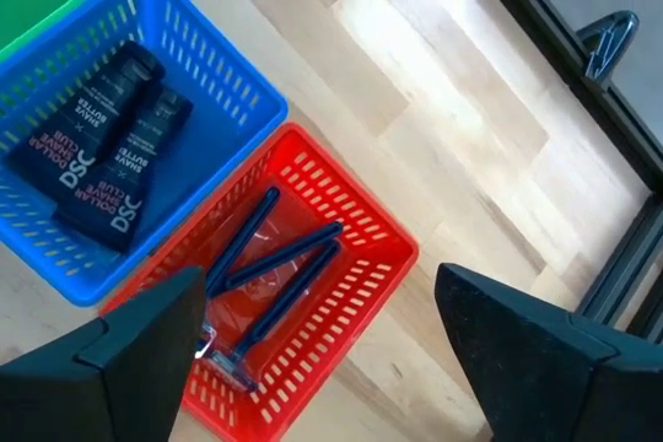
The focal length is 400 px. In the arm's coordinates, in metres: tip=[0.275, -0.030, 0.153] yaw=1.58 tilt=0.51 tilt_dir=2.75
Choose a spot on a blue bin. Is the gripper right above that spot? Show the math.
Blue bin: at (222, 74)
Going straight down, the gripper lands at: (259, 275)
Gap right in the picture ≈ -0.027 m
Gap up in the picture ≈ 0.120 m
Picture right, in the arm's axes = (cos(yaw), sin(yaw)) = (cos(1.58), sin(1.58)) = (-0.009, 1.000)
Picture up, in the arm's axes = (-sin(yaw), cos(yaw)) = (-1.000, -0.009)
Move = gap right · picture right + gap up · picture up = -0.027 · (-0.009, 1.000) + 0.120 · (-1.000, -0.009) = (-0.120, -0.028) m
Target = tip + move = (0.275, -0.030) + (-0.120, -0.028) = (0.155, -0.058) m
Length of the move = √((-0.120)² + (-0.028)²) = 0.123 m
Lined up (within 0.02 m)? 0.123 ≥ 0.02, so no
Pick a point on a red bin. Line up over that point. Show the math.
Red bin: at (307, 295)
Going straight down, the gripper lands at: (259, 275)
Gap right in the picture ≈ 0.035 m
Gap up in the picture ≈ -0.014 m
Picture right, in the arm's axes = (cos(yaw), sin(yaw)) = (cos(1.58), sin(1.58)) = (-0.009, 1.000)
Picture up, in the arm's axes = (-sin(yaw), cos(yaw)) = (-1.000, -0.009)
Move = gap right · picture right + gap up · picture up = 0.035 · (-0.009, 1.000) + (-0.014) · (-1.000, -0.009) = (0.014, 0.035) m
Target = tip + move = (0.275, -0.030) + (0.014, 0.035) = (0.289, 0.005) m
Length of the move = √(0.014² + 0.035²) = 0.038 m
Lined up before moving (within 0.02 m)? 0.038 ≥ 0.02, so no
